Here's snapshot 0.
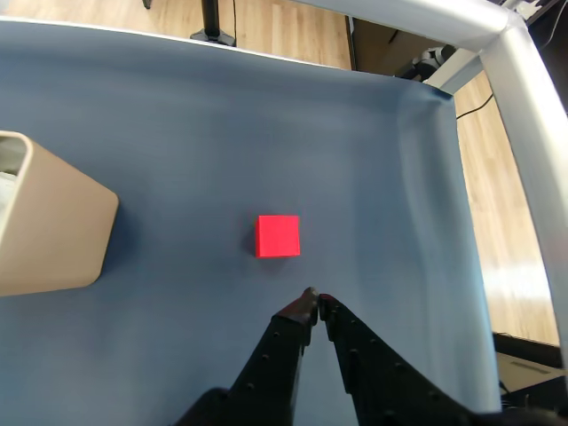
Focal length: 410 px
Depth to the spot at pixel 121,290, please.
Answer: 8.4 inches
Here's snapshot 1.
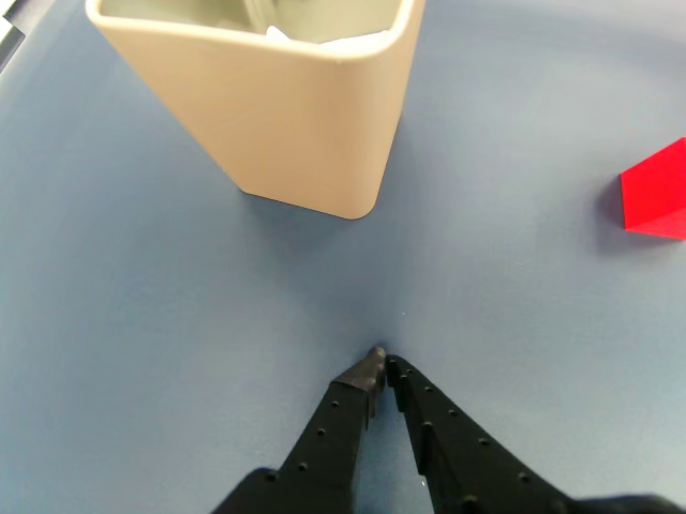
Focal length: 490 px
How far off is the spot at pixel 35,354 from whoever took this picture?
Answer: 6.9 inches
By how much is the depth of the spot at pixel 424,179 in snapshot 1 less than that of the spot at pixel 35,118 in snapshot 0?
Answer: 2.4 inches
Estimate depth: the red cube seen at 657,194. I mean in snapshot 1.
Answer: 5.2 inches
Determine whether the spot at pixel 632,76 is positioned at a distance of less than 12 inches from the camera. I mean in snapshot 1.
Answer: yes
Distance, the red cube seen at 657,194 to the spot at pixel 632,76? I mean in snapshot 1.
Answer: 2.7 inches
